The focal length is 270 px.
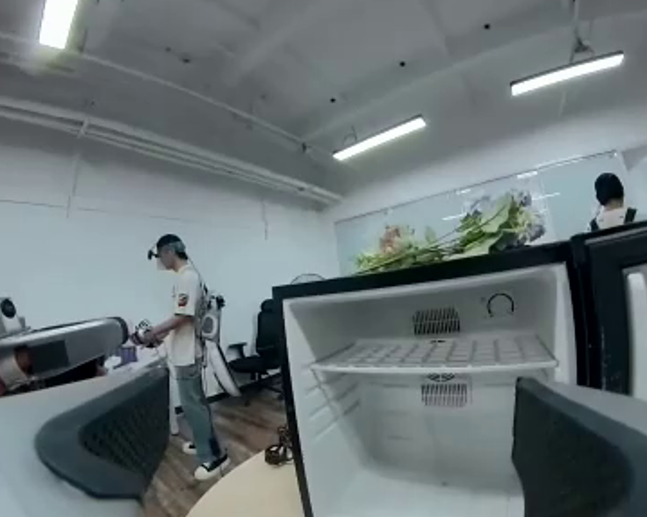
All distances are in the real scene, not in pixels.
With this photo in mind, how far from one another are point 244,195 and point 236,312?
69.98 inches

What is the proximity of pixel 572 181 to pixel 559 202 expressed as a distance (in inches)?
15.89

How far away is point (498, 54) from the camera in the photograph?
2.684 m

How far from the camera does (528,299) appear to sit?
0.402m

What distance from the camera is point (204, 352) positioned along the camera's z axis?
1.754m

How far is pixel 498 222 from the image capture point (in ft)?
1.061

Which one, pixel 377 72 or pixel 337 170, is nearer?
pixel 377 72

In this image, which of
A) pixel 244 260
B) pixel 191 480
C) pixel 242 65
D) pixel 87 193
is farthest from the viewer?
pixel 244 260

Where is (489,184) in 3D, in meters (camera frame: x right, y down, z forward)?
(2.643, -1.186, 3.842)

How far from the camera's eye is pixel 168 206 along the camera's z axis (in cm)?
313.5

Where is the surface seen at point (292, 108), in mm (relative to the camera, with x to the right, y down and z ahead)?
(-488, -2311, 3891)

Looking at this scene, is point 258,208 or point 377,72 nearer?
point 377,72

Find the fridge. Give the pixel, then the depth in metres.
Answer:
(437,422), 0.480 metres

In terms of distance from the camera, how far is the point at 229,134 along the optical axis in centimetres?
368.5

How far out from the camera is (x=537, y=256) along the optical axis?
243 millimetres

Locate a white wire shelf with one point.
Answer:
[437, 357]

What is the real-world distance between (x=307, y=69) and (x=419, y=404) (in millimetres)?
3855

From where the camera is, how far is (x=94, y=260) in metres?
2.357

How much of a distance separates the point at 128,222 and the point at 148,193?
0.455 m
